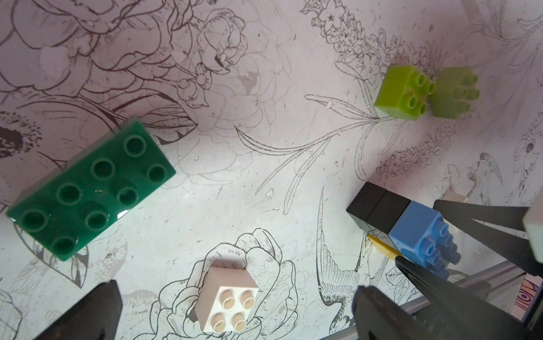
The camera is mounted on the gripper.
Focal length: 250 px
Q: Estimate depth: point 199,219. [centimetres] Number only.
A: 15.7
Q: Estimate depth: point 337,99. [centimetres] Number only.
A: 19.1
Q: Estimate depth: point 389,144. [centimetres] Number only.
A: 24.0
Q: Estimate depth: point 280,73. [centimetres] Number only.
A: 15.9
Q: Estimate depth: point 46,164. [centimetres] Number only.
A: 10.5
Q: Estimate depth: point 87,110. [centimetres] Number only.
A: 10.8
